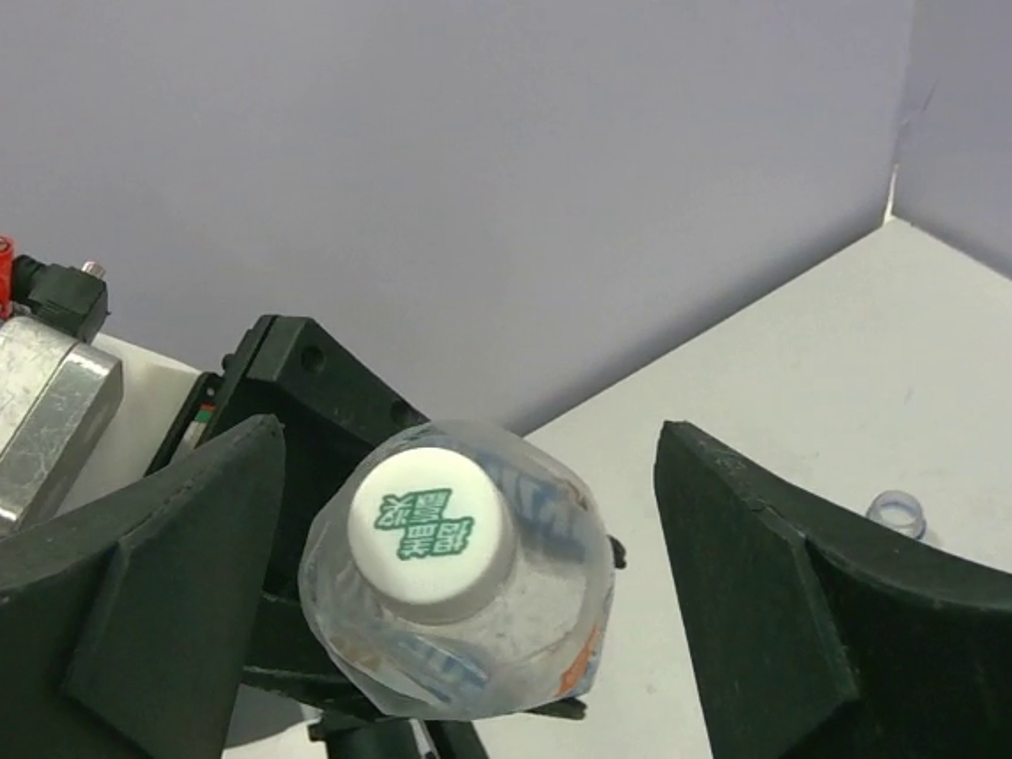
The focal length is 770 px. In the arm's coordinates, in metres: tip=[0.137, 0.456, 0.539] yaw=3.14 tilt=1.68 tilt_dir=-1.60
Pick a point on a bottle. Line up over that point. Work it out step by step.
Bottle: at (459, 554)
Where the gripper would land: (479, 456)
Error right in the picture ≈ -0.004 m
Error up in the picture ≈ -0.021 m
Picture right, in the arm's axes = (cos(yaw), sin(yaw)) = (cos(3.14), sin(3.14)) = (-1.000, 0.002)
Picture up, in the arm's axes = (-sin(yaw), cos(yaw)) = (-0.002, -1.000)
Move = error right × picture right + error up × picture up = -0.004 × (-1.000, 0.002) + (-0.021) × (-0.002, -1.000) = (0.004, 0.021) m
New position = tip + move = (0.137, 0.456) + (0.004, 0.021) = (0.141, 0.477) m
Length of the move = √(0.004² + 0.021²) = 0.021 m
Lined up already (within 0.02 m)? 0.021 ≥ 0.02, so no
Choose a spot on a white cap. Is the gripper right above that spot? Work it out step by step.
White cap: at (429, 515)
Where the gripper would land: (479, 456)
Error right in the picture ≈ -0.009 m
Error up in the picture ≈ -0.014 m
Picture right, in the arm's axes = (cos(yaw), sin(yaw)) = (cos(3.14), sin(3.14)) = (-1.000, 0.002)
Picture up, in the arm's axes = (-sin(yaw), cos(yaw)) = (-0.002, -1.000)
Move = error right × picture right + error up × picture up = -0.009 × (-1.000, 0.002) + (-0.014) × (-0.002, -1.000) = (0.009, 0.014) m
New position = tip + move = (0.137, 0.456) + (0.009, 0.014) = (0.146, 0.470) m
Length of the move = √(0.009² + 0.014²) = 0.017 m
Lined up (within 0.02 m)? 0.017 < 0.02, so yes
